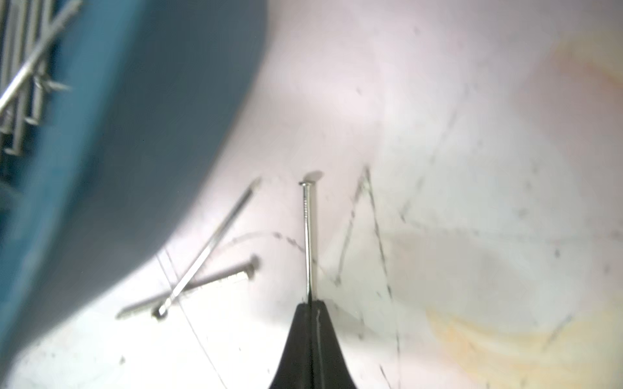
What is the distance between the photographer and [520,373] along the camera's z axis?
9.5 cm

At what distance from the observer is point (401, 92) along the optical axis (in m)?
0.09

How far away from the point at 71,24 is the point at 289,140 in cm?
9.7

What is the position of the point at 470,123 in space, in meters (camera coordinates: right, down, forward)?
(0.064, -0.025, 0.086)

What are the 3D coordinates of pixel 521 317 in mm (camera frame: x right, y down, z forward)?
(91, 51, 93)

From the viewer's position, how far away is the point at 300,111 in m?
0.09

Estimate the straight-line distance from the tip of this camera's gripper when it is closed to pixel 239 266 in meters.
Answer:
0.04

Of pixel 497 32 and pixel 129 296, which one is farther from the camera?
pixel 129 296

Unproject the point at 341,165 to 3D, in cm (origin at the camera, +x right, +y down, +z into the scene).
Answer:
(1.4, -1.0, 9.1)

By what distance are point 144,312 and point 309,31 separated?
0.14 m

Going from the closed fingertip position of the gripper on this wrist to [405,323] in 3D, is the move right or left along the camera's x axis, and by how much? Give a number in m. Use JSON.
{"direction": "right", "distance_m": 0.043}

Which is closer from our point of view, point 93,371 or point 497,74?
point 497,74

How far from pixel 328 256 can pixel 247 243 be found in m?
0.04

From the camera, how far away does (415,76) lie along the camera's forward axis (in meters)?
0.09

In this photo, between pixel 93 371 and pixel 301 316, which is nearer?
pixel 301 316

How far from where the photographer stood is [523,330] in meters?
0.09

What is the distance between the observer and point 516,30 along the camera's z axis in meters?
0.08

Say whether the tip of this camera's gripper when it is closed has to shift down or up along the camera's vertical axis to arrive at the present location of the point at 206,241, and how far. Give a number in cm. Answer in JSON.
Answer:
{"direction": "up", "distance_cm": 2.9}

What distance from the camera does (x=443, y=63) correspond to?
0.08 m

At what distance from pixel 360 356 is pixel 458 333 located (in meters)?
0.04

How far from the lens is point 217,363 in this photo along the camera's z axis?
106 millimetres

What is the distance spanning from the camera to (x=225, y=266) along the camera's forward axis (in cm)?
10.0

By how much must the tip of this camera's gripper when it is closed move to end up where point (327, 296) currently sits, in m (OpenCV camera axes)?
(0.008, -0.006, 0.003)

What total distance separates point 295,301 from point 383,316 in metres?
0.04

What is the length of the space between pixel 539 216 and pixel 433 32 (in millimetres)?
80
